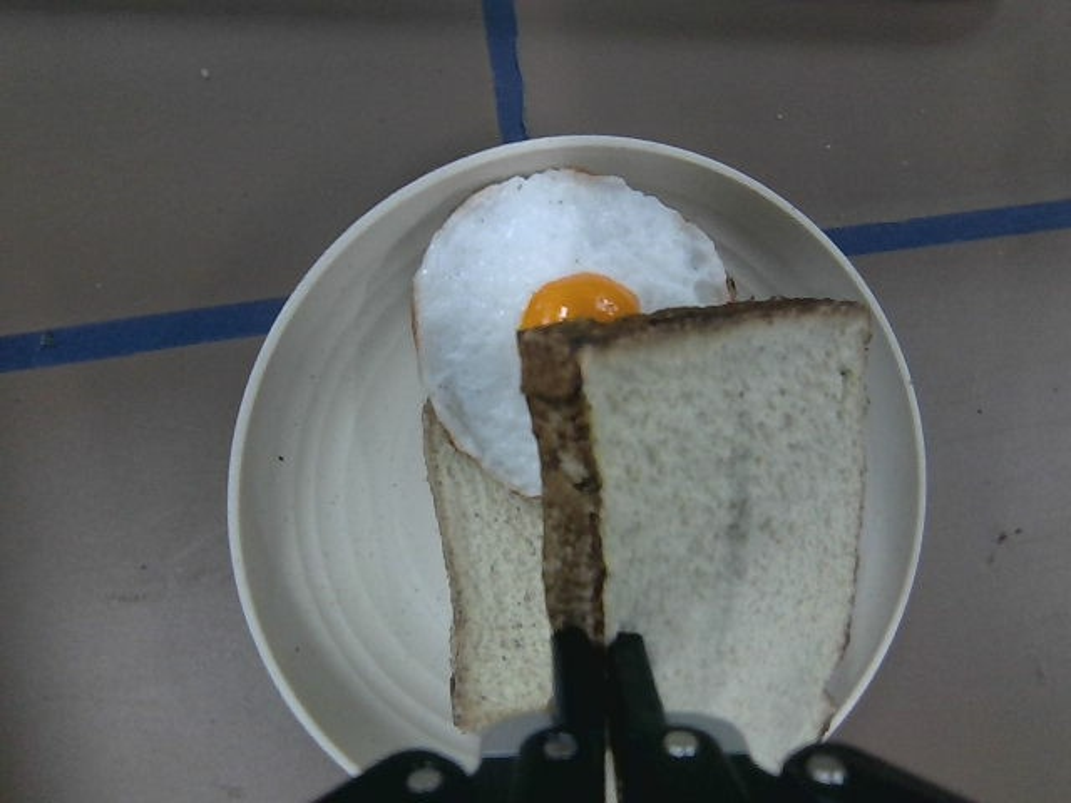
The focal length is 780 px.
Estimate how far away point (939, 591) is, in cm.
26.4
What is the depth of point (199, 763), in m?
0.221
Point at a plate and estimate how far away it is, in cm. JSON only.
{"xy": [337, 556], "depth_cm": 21.8}
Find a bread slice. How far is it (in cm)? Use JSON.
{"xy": [700, 430], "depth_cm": 15.2}
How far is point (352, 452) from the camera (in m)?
0.220
